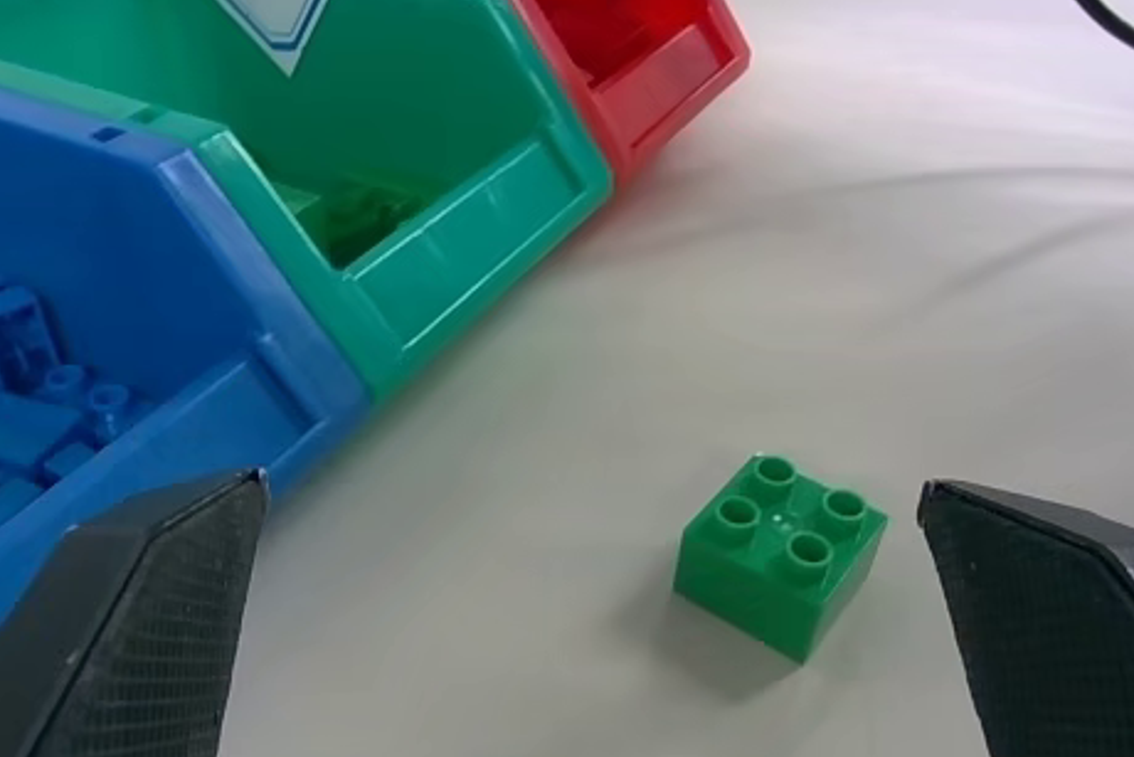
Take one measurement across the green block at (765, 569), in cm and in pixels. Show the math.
Real size ≈ 3.6 cm
Opposite edges: (734, 625), (816, 482)
Size in the image = √((816 − 734)² + (625 − 482)²) = 165 px
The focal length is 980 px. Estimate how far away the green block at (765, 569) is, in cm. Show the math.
Distance from the camera = focal length × real size / size in the image = 980 × 3.6 / 165 = 21.4 cm
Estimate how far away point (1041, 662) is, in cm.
8.0
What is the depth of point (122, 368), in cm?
23.8
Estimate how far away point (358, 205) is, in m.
0.300
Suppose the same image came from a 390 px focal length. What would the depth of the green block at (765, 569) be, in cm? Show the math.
Distance from the camera = focal length × real size / size in the image = 390 × 3.6 / 165 = 8.5 cm
